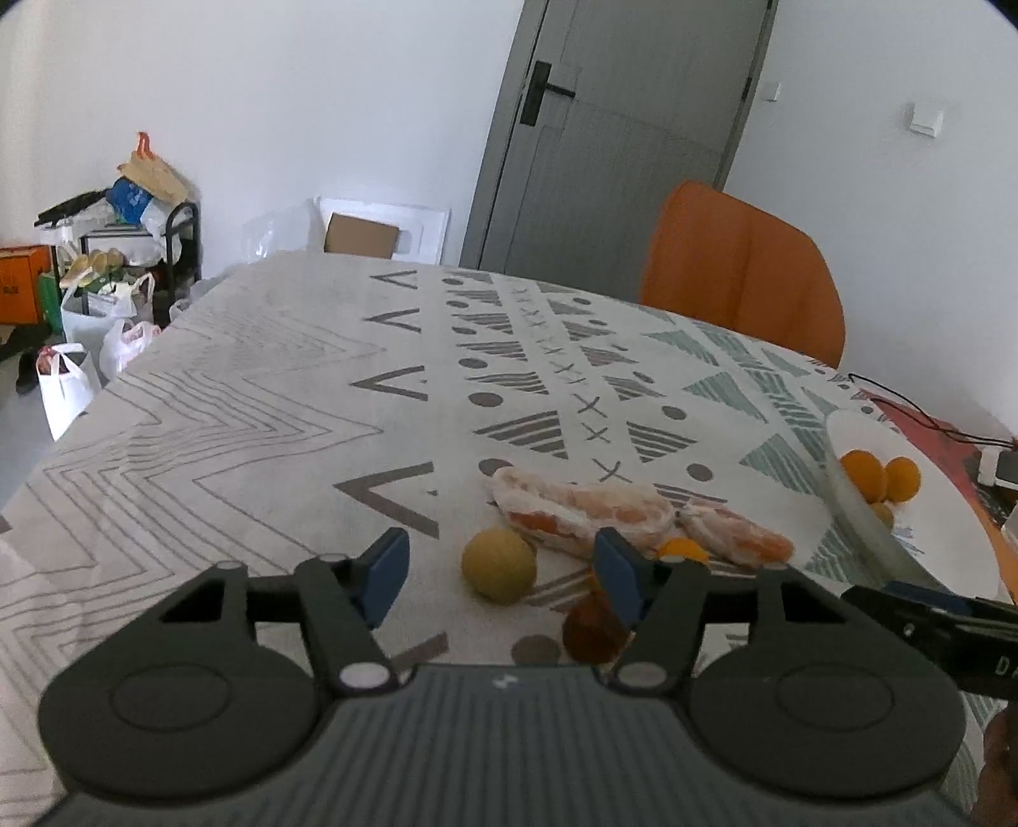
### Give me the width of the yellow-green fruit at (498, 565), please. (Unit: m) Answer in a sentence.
To fit around the yellow-green fruit at (498, 565), the fingers should spread 0.029 m.

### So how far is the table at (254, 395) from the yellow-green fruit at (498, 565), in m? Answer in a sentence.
The vector from the table at (254, 395) to the yellow-green fruit at (498, 565) has a length of 0.159 m.

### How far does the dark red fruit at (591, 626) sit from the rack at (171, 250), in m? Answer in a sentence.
The segment joining the rack at (171, 250) and the dark red fruit at (591, 626) has a length of 1.701 m.

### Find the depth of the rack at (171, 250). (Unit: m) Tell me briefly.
The rack at (171, 250) is at a depth of 1.218 m.

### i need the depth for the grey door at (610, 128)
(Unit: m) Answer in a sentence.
From the lens, the grey door at (610, 128) is about 1.355 m away.

